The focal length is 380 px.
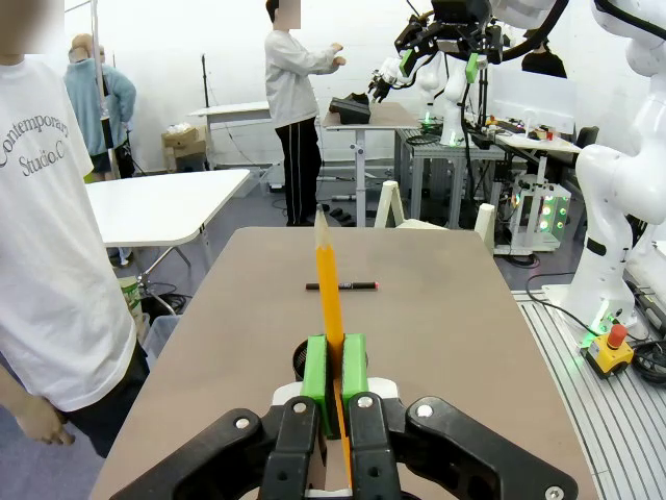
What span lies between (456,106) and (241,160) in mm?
2710

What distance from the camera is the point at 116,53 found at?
3.614 m

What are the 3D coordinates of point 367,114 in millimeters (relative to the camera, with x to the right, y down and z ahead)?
(204, -918, 2274)

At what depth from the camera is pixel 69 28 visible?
3.238 meters

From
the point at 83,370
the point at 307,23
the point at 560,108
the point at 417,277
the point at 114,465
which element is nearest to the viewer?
the point at 114,465

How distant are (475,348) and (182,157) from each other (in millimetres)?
4135

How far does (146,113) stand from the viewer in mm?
4039

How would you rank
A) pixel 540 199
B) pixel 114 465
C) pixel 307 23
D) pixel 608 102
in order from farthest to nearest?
pixel 307 23
pixel 608 102
pixel 540 199
pixel 114 465

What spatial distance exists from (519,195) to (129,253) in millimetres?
3148

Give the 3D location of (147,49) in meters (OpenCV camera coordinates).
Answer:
(-2.255, -2.501, 3.635)

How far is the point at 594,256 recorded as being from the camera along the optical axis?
0.678 meters

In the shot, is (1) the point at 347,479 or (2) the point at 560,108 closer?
(1) the point at 347,479

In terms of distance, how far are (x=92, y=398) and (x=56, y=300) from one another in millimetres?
185

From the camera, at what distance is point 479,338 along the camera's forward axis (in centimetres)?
56.9

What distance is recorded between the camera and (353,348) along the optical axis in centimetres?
13.9

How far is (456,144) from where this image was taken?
92.23 inches

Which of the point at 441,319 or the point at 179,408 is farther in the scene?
the point at 441,319

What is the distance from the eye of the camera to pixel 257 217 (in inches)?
133.60

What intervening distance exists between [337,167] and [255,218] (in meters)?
1.352

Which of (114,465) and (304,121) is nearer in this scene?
(114,465)

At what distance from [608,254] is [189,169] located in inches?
168.48

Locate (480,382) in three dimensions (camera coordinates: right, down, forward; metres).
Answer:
(0.204, 0.175, 0.488)

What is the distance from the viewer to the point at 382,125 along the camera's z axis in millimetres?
2273
